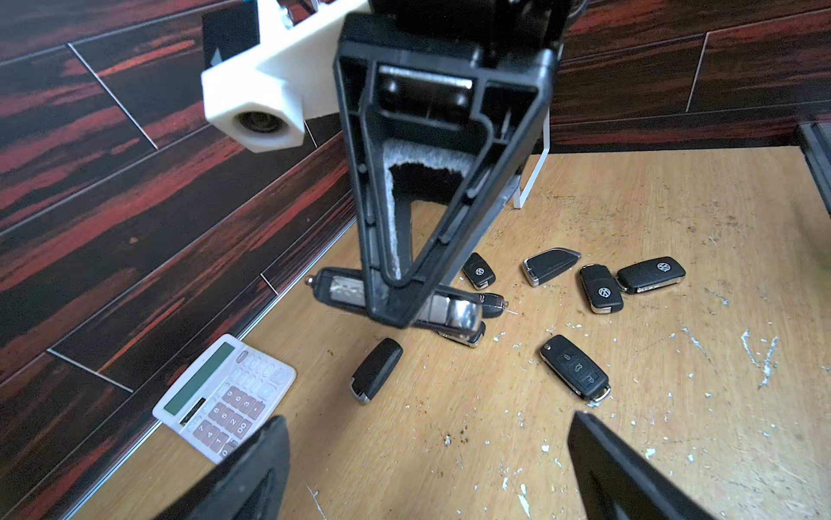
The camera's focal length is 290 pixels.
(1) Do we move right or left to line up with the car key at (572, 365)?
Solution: Right, no doubt.
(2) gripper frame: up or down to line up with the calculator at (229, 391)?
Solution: The gripper should go down.
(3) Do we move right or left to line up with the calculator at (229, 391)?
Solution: Left, no doubt.
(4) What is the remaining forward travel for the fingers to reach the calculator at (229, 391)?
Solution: About 0.208 m along the axis.
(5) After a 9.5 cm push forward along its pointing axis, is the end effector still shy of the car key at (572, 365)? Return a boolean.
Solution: True
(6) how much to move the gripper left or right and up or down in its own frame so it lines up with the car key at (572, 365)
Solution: It's 0.146 m right and 0.127 m down.
